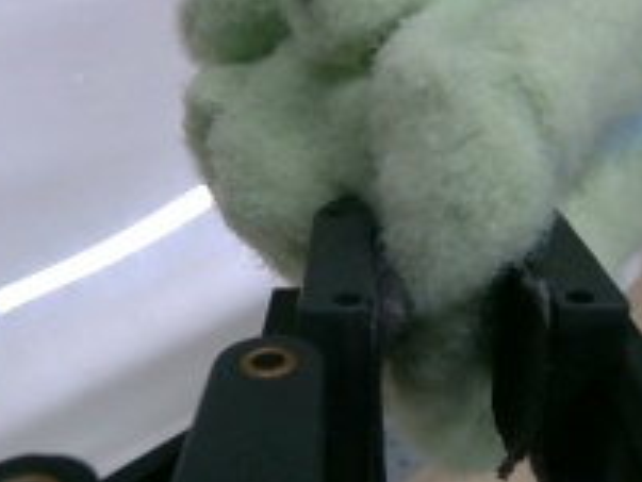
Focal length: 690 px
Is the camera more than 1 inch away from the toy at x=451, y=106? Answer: yep
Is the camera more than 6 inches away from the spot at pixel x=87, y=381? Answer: yep
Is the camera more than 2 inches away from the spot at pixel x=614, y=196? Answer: yep
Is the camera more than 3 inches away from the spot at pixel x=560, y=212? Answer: yep
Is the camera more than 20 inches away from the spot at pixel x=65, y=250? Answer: nope
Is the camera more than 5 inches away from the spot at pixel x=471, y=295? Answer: nope
